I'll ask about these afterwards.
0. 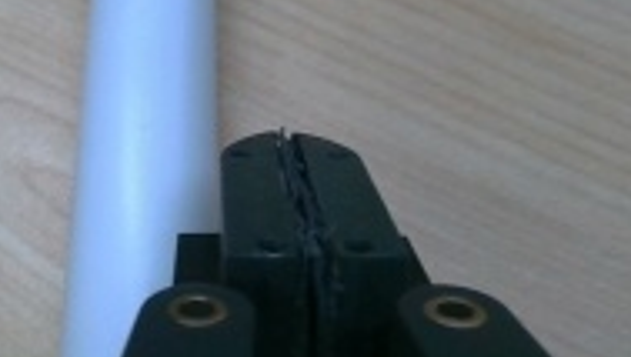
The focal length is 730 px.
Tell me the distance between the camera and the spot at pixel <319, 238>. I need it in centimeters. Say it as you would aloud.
Eight centimetres
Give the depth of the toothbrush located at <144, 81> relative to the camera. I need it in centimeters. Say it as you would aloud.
Thirteen centimetres
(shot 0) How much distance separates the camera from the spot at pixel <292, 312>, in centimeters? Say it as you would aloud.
Eight centimetres
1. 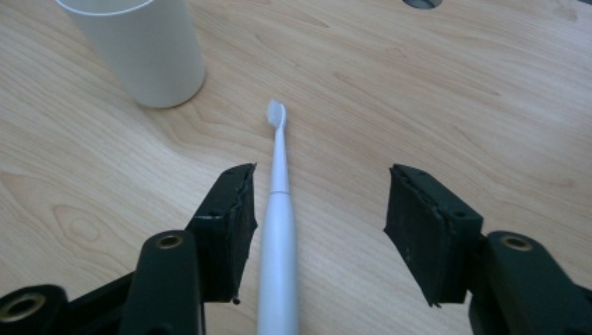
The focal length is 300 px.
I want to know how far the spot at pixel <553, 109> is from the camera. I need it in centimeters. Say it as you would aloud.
Twenty-seven centimetres
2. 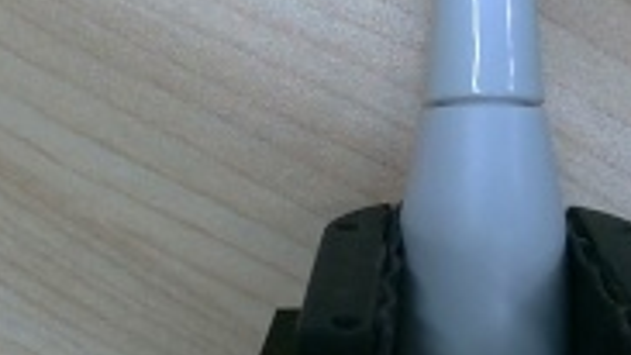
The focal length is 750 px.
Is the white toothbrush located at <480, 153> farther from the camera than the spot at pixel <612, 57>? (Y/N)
N
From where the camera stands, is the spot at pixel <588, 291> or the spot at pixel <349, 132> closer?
The spot at pixel <588, 291>
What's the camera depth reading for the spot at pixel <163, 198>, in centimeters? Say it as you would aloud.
Twelve centimetres
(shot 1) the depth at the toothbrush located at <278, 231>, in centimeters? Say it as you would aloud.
Twenty centimetres
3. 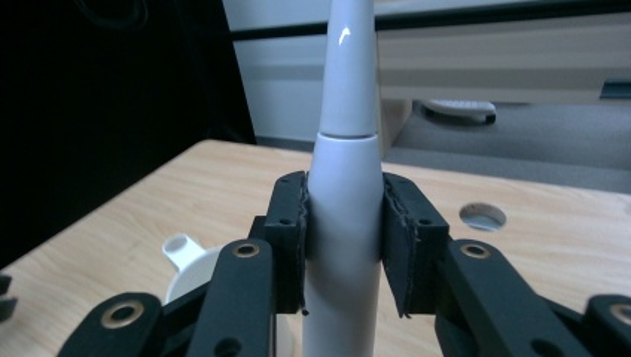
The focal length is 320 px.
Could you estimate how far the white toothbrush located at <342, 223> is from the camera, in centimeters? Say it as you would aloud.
Nine centimetres
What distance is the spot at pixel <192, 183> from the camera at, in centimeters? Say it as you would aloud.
Fifty-five centimetres
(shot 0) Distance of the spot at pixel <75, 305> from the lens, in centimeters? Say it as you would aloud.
Twelve centimetres
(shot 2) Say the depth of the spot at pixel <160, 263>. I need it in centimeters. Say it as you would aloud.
Twelve centimetres
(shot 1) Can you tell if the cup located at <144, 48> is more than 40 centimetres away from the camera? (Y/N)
N
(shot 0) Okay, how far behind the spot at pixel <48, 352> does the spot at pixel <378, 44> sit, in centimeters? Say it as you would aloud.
Three centimetres
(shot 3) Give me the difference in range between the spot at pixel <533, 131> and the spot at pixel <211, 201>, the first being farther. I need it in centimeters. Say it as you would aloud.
One hundred twelve centimetres
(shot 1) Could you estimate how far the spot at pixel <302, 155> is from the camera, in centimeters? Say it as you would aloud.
Twenty-five centimetres
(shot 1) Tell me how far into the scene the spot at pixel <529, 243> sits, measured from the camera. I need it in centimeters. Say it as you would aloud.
Six centimetres
